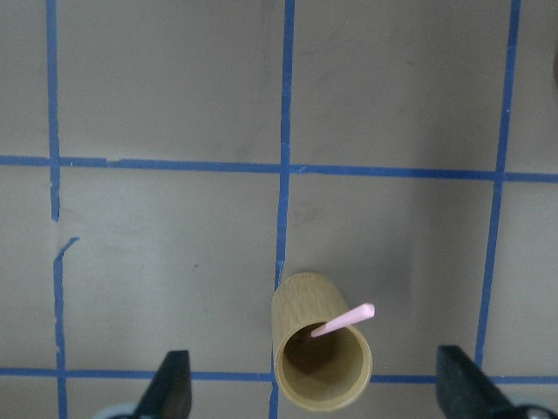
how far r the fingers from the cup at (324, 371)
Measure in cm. 24 cm
